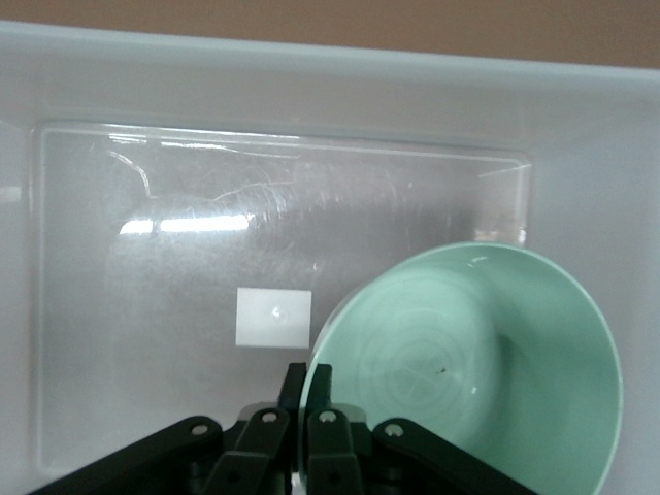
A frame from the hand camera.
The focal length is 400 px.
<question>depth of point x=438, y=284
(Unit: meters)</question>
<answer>0.184</answer>
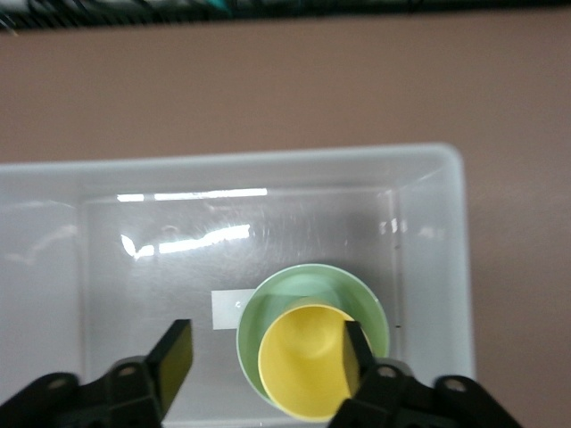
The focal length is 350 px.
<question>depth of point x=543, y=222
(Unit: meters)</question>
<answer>0.324</answer>
